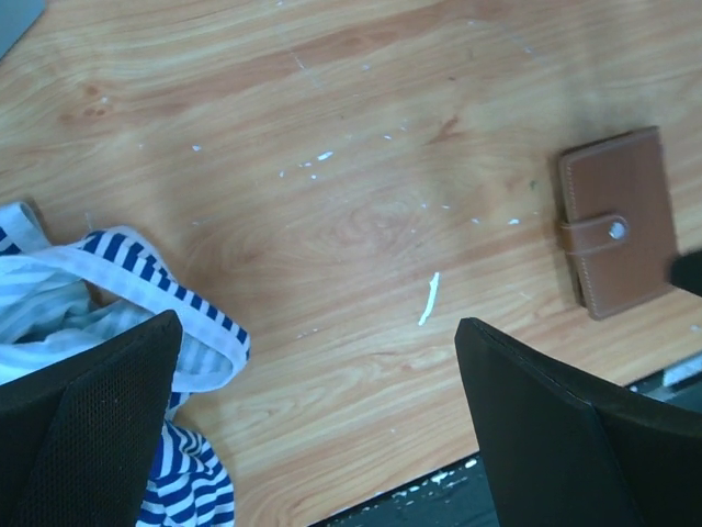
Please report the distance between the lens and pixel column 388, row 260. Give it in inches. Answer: 11.2 inches
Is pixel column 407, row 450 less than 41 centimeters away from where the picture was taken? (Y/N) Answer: Y
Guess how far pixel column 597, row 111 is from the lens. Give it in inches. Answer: 12.1 inches
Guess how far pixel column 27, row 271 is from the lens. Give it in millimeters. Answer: 199 millimeters
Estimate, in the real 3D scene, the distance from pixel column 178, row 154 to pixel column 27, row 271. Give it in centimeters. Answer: 9.4 centimeters
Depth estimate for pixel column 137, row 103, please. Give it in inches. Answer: 9.5 inches
